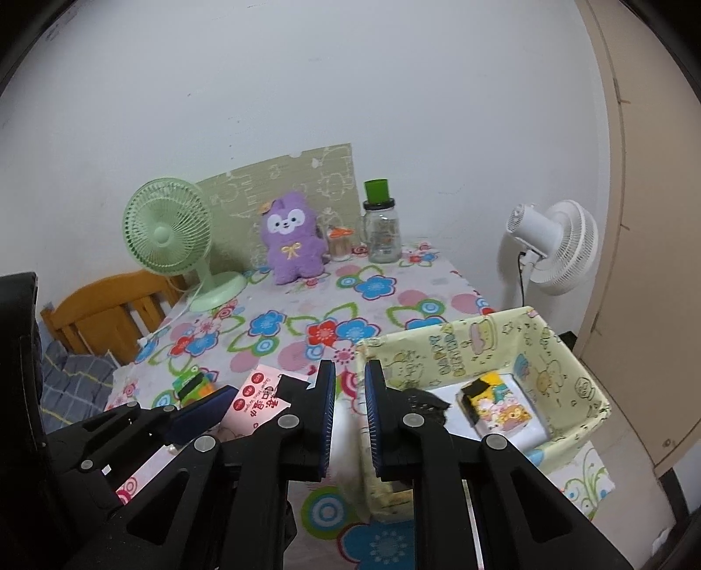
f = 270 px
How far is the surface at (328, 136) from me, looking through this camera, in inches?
22.7 inches.
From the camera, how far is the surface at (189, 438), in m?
0.116 metres.
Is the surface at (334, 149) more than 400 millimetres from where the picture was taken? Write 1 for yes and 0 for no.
1
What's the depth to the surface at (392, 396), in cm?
9.2 centimetres.
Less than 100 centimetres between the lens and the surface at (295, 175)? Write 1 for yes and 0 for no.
1
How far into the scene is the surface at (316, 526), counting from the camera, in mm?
181 millimetres.
